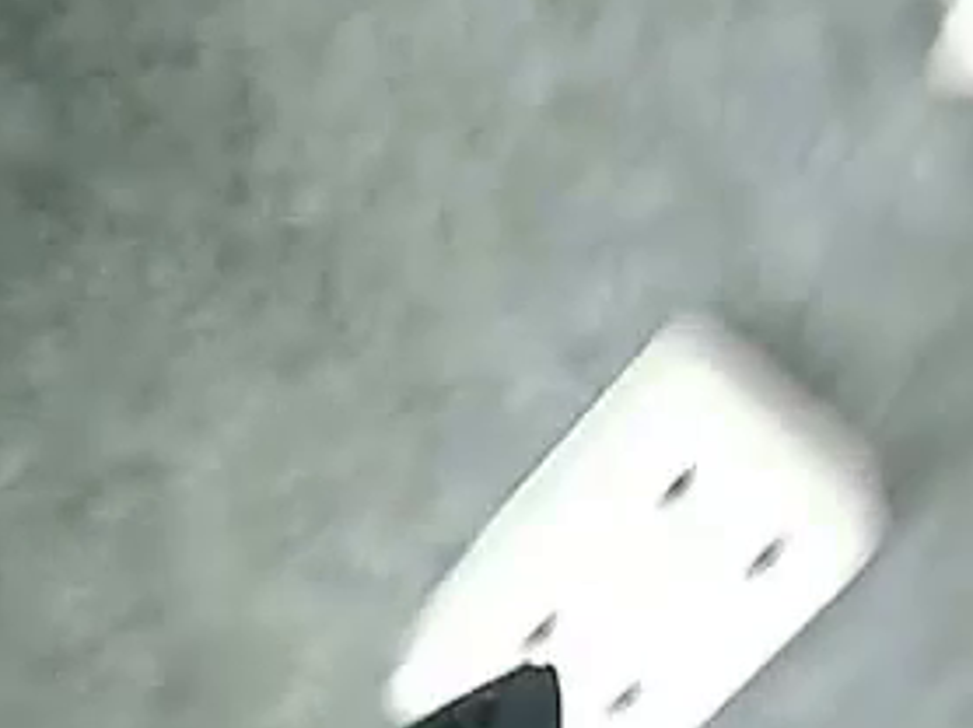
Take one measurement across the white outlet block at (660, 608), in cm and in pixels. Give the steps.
True size ≈ 3.4 cm
Edges: (520, 483), (744, 683)
Size in pixels = √((744 - 520)² + (683 - 483)²) = 300 px
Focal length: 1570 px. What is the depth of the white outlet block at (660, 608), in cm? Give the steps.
Distance from the camera = focal length · true size / size in pixels = 1570 · 3.4 / 300 = 17.8 cm
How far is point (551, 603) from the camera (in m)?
0.171
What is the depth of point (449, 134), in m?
0.164
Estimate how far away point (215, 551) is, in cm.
18.4
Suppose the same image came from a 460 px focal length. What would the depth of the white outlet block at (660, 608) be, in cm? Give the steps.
Distance from the camera = focal length · true size / size in pixels = 460 · 3.4 / 300 = 5.2 cm
